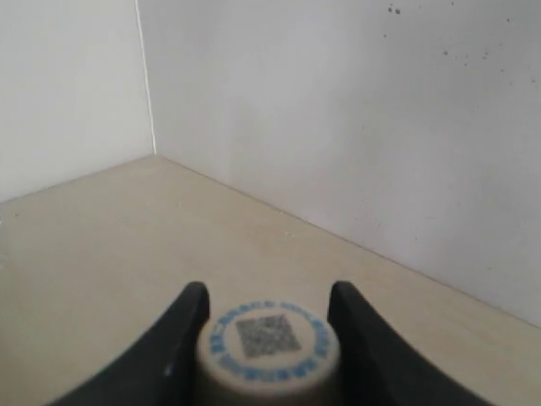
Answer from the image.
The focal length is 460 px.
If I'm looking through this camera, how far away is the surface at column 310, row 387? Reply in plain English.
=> The camera sees the surface at column 310, row 387 at a depth of 90mm.
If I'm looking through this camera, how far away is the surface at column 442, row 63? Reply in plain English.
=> The camera sees the surface at column 442, row 63 at a depth of 499mm.
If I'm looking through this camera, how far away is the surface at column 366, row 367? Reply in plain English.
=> The camera sees the surface at column 366, row 367 at a depth of 85mm.
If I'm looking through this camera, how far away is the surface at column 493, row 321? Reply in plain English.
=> The camera sees the surface at column 493, row 321 at a depth of 525mm.
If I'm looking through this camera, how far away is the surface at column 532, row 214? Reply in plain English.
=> The camera sees the surface at column 532, row 214 at a depth of 495mm.
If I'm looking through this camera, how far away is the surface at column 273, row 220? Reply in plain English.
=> The camera sees the surface at column 273, row 220 at a depth of 728mm.
